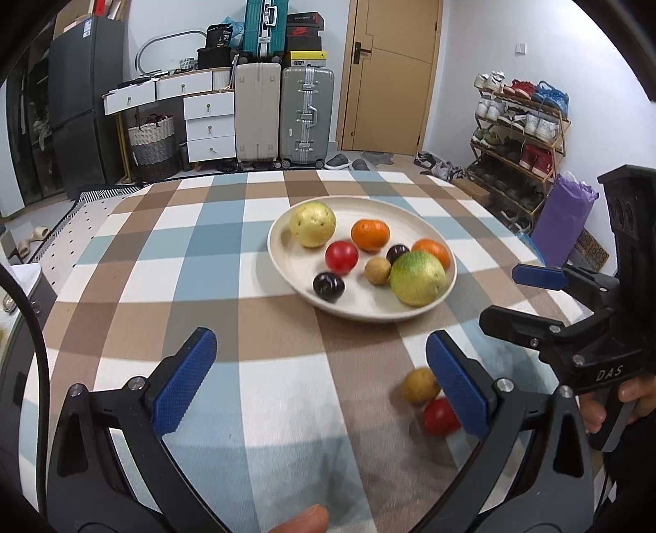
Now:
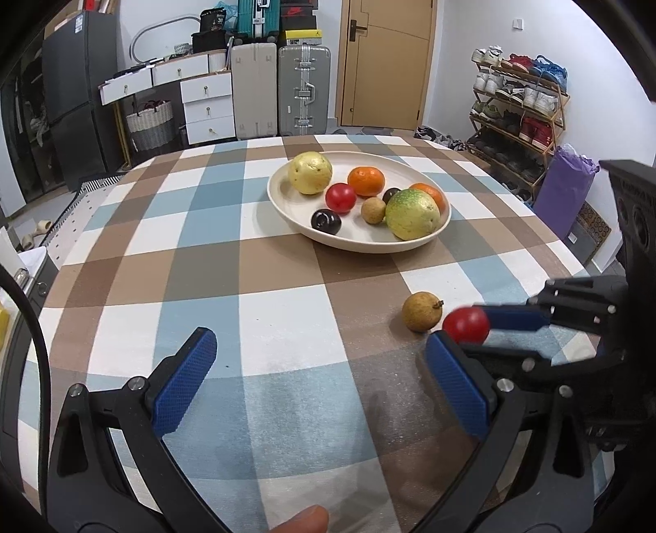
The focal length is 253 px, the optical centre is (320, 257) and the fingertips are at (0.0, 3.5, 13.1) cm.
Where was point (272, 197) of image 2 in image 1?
[272, 254]
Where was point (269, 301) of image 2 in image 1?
[270, 371]
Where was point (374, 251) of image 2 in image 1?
[378, 321]
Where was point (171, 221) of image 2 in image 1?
[167, 266]
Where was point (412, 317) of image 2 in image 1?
[412, 394]
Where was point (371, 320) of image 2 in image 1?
[371, 393]
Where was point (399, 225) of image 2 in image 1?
[403, 292]
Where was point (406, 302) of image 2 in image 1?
[407, 378]
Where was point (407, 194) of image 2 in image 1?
[414, 258]
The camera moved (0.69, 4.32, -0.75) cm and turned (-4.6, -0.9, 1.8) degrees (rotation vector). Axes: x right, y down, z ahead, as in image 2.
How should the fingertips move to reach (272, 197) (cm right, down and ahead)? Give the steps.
In image 1: (272, 254)
Lens distortion: small
Corrected for the turn = (272, 254) rotated by (4.6, 0.9, -1.8) degrees = (276, 235)
Parallax in y = 235 - 197 = 38 px
Pixels from centre = 235 - 257 = -22 px
Depth = (focal length * move down - pixels from centre * move ahead) / parallax = (253 * 4.32 - (-22) * (-0.75)) / 38 = (1092.96 - 16.5) / 38 = 1076.46 / 38 = 28.3 cm
Right of the camera: about -5.6 cm
Down from the camera: about -6.9 cm
Offset = (right, down, depth) - fingertips = (-5.6, -6.9, 28.3) - (0.0, 3.5, 13.1) = (-5.6, -10.4, 15.2) cm
Between the fingers? no
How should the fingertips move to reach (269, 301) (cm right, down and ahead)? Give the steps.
In image 1: (270, 371)
Lens distortion: too large to triangulate
Depth by eye: about 20.8 cm
Right of the camera = (x - centre x) * depth / focal length = (269 - 320) * 20.8 / 253 = -4.2 cm
Down from the camera = (y - centre y) * depth / focal length = (301 - 257) * 20.8 / 253 = 3.6 cm
Offset = (right, down, depth) - fingertips = (-4.2, 3.6, 20.8) - (0.0, 3.5, 13.1) = (-4.2, 0.1, 7.7) cm
Between the fingers? no
